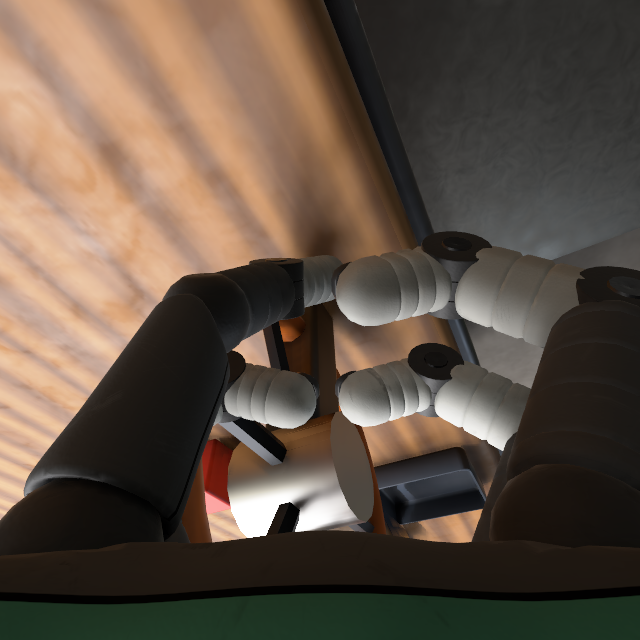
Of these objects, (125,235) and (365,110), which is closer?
(365,110)

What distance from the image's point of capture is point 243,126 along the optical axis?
0.21 metres

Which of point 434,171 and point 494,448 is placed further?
point 434,171

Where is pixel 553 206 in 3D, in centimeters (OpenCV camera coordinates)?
(70.6, -34.3, 116.9)

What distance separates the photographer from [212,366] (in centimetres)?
6.7

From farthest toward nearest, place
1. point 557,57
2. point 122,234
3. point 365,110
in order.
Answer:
point 557,57, point 122,234, point 365,110

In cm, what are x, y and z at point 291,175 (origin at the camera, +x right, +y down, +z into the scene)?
(-1.7, -8.6, 22.9)

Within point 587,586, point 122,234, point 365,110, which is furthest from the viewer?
point 122,234

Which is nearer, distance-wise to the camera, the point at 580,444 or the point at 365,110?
the point at 580,444

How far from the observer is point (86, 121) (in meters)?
0.21

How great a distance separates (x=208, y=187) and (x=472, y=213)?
1.11 metres

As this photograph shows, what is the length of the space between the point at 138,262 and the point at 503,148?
1084 millimetres

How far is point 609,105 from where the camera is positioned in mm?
980

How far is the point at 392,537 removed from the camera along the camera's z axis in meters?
0.04

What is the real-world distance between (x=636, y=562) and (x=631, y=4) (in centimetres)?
125.8

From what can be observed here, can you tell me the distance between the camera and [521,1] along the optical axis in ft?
2.74

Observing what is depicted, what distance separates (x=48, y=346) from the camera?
0.32 m

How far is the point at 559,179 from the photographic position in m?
1.11

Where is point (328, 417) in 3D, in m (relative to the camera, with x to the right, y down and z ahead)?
(0.004, 0.051, 0.203)

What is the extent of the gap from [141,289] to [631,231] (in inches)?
59.33

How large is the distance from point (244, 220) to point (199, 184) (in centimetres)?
3.4

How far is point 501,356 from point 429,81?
1.15 m

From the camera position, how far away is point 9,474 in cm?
47.9
